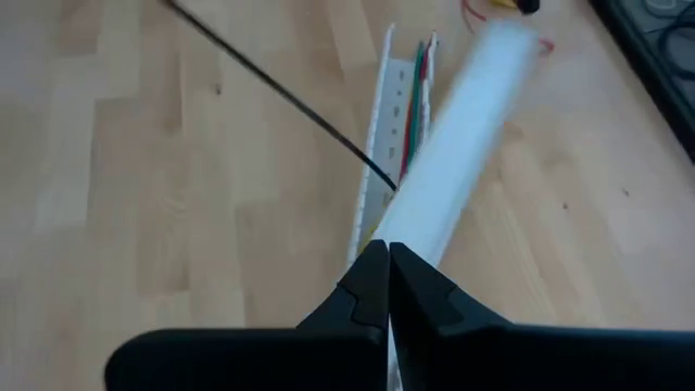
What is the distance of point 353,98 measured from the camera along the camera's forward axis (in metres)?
0.37

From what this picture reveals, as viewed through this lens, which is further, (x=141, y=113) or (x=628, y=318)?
(x=141, y=113)

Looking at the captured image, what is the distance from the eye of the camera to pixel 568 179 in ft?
1.15

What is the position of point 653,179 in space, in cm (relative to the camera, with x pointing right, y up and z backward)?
(30.7, 1.7, -35.5)

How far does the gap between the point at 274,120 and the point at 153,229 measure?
15.2cm

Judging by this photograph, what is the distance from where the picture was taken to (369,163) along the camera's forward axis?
34.6 cm

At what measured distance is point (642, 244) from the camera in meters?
0.33

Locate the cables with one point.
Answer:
(414,103)

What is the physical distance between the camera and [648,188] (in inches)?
13.80

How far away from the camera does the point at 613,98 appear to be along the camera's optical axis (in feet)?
1.29

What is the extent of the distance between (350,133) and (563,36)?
297 millimetres

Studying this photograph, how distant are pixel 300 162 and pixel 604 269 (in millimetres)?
296

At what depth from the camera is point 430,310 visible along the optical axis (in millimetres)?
64

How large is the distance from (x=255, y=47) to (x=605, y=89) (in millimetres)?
397

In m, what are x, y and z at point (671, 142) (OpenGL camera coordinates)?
(0.343, 0.057, -0.373)

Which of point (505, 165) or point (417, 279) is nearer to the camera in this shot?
point (417, 279)

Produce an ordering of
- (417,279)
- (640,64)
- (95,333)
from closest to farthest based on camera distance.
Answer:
(417,279) < (95,333) < (640,64)

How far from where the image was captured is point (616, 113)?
0.38 meters
